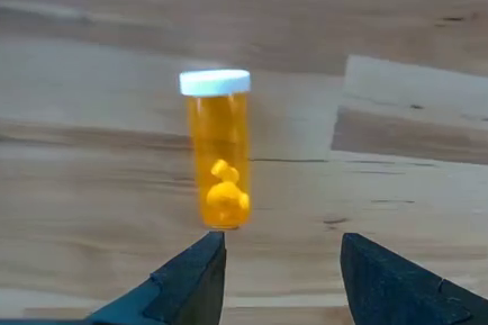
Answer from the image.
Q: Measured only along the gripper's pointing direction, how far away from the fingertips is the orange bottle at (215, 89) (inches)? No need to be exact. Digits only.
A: 2
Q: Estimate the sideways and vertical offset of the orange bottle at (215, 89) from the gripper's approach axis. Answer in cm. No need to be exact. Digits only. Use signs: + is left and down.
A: [+3, -4]
